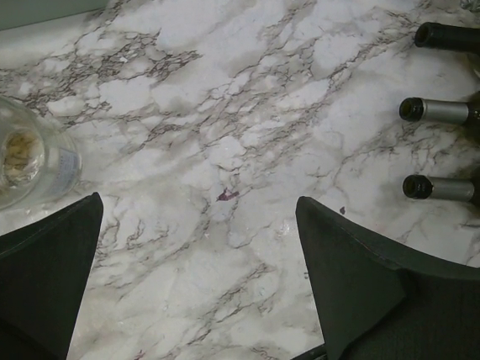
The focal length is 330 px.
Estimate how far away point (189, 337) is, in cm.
37.2
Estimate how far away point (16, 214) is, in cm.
35.3
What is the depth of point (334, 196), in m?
0.41
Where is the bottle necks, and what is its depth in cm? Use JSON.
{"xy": [438, 111], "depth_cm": 37.6}
